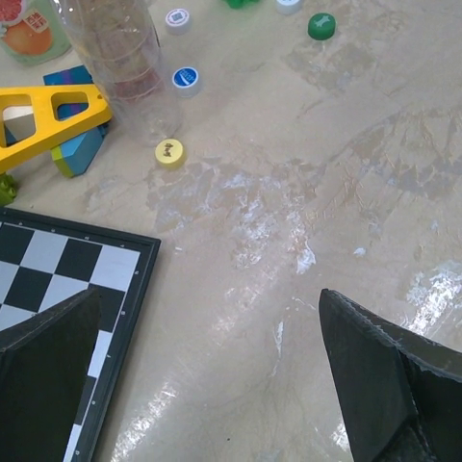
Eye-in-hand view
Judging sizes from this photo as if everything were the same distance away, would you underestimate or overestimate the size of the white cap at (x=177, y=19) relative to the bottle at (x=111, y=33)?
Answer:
underestimate
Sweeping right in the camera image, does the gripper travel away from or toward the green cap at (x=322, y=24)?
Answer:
toward
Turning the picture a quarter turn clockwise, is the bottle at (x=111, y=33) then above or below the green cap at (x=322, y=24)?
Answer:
above
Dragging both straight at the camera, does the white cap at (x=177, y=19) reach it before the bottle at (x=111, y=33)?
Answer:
no
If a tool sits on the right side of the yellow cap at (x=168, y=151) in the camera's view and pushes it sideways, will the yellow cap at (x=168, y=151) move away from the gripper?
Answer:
yes
